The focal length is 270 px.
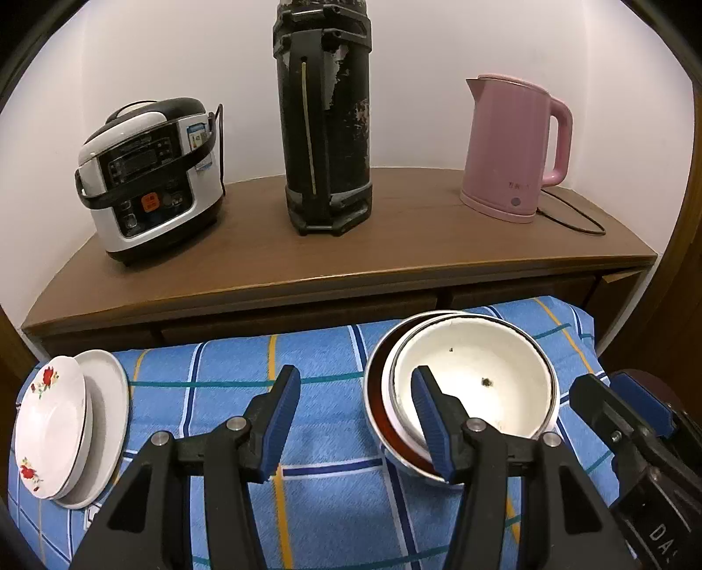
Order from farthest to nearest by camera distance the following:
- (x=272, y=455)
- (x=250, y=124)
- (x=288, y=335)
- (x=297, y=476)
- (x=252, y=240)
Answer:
(x=250, y=124) > (x=252, y=240) > (x=288, y=335) > (x=297, y=476) > (x=272, y=455)

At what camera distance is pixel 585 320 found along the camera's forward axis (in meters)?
0.28

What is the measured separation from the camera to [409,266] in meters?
0.27

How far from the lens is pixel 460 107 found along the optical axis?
0.48 m

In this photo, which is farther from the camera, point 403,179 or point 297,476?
point 403,179

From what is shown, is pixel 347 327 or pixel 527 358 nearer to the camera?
pixel 527 358

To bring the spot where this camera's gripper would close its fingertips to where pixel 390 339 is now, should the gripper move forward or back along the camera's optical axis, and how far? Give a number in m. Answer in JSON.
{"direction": "forward", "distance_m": 0.050}

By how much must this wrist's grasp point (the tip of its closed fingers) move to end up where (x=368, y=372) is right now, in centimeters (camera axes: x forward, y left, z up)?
(3.0, -1.0, -0.8)

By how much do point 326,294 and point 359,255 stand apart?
0.183 feet

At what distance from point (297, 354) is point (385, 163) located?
1.665ft

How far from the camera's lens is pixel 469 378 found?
193 mm

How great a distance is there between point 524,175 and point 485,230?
12.1cm

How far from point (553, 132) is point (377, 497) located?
3.046 ft

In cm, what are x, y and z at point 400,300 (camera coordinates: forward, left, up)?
(28.9, -5.0, 0.2)

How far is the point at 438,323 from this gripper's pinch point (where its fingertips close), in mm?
84

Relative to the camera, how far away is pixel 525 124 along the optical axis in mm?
268

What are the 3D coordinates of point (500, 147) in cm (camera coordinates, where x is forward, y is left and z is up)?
(30.6, -21.6, 22.8)

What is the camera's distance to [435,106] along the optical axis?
0.48 m

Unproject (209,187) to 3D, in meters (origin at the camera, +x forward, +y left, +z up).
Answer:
(0.299, 0.192, 0.154)

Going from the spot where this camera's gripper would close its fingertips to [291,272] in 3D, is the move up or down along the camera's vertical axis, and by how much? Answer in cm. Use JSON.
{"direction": "up", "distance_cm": 6.5}

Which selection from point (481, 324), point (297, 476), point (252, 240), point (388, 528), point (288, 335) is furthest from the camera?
point (252, 240)

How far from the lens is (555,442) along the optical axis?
0.06 m

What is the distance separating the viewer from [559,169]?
1.073 feet

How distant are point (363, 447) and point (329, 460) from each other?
26mm

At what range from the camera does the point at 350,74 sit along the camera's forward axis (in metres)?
0.21

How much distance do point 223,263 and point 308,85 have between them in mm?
207

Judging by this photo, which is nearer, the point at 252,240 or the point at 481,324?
the point at 481,324
